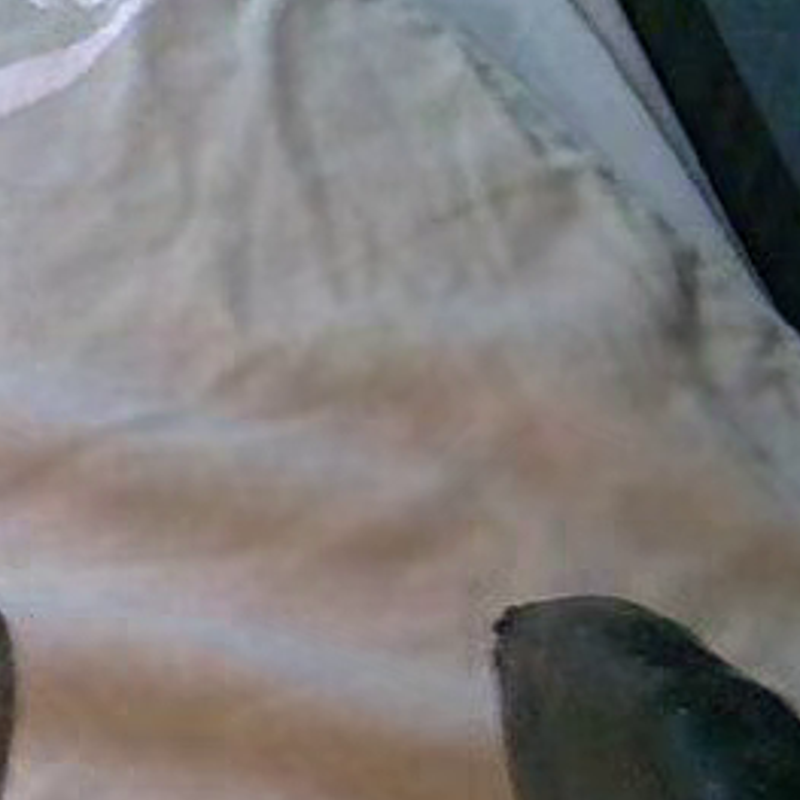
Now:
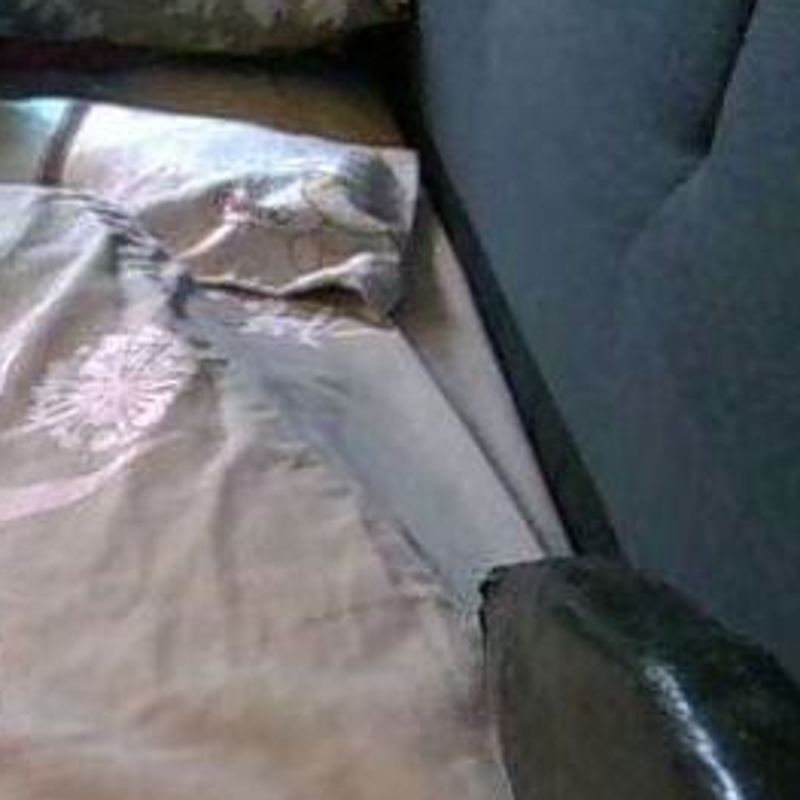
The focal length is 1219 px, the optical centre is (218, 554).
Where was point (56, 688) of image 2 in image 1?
[97, 357]
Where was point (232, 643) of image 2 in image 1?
[329, 264]
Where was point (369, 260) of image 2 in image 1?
out of view
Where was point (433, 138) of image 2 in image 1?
out of view
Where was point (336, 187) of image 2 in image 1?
out of view
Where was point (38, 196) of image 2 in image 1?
out of view
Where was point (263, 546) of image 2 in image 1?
[343, 117]
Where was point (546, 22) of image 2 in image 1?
out of view
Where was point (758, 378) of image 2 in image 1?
out of view
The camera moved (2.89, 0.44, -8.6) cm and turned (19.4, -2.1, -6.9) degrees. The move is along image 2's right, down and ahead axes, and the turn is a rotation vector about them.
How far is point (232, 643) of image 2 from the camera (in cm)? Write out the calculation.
Same point in image 1: (329, 264)
Lens distortion: small
Without the rotation = (329, 264) rotated by (-19.4, 2.1, 6.9) degrees = (381, 699)
Parallax in x = 381 - 232 = 149 px
Pixels from centre = 381 - 218 = 163 px
Depth = (focal length × move right - pixels from centre × move ahead) / parallax = (1219 × 2.89 - 163 × (-8.6)) / 149 = (3522.91 - (-1401.8)) / 149 = 4924.71 / 149 = 33.1 cm
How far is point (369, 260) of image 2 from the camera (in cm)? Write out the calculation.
Same point in image 1: out of view, so can't triangulate
Depth by eye ≈ 67.6 cm
